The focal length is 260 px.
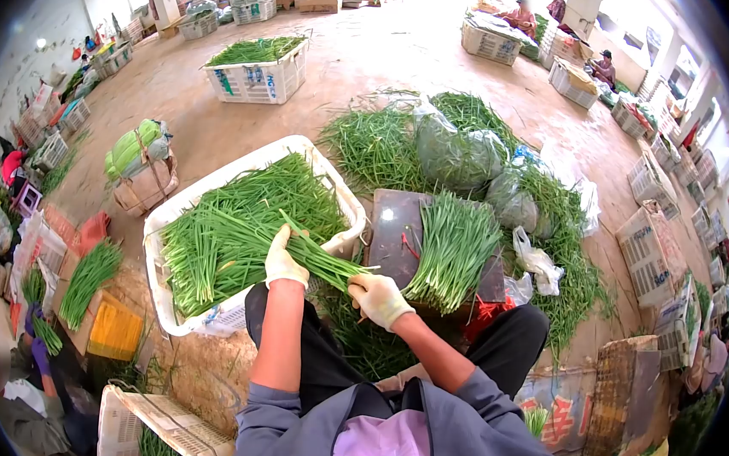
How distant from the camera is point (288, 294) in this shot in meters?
0.433

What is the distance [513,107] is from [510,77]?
28.04 inches

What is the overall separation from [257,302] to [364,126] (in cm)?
114.5

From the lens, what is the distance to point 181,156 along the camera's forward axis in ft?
4.378

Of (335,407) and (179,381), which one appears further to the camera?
(179,381)

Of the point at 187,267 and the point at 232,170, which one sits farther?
the point at 232,170

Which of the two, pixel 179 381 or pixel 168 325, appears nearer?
pixel 168 325

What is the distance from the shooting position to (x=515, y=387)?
1.477 ft

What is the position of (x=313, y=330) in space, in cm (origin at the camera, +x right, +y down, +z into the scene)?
(-10.9, 22.0, 52.7)

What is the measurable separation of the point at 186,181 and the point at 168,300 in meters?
0.945

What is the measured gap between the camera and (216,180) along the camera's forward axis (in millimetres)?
832

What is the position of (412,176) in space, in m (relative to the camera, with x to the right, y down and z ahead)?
(0.229, -0.245, 1.228)

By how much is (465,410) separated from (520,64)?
3587 millimetres

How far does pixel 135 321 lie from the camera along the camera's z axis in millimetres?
767

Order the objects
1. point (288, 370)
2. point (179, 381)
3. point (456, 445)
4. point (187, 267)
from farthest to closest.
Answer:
point (179, 381), point (187, 267), point (288, 370), point (456, 445)

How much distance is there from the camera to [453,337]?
0.850m

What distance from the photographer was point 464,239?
2.389ft

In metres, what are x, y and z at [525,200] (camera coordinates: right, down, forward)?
(0.703, -0.129, 0.987)

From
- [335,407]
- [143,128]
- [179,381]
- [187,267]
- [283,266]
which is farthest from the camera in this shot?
[143,128]

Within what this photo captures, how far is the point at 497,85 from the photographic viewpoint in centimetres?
192.0

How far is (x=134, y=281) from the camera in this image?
0.912 meters

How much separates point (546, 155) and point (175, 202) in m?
1.996

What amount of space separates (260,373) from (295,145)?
755 millimetres
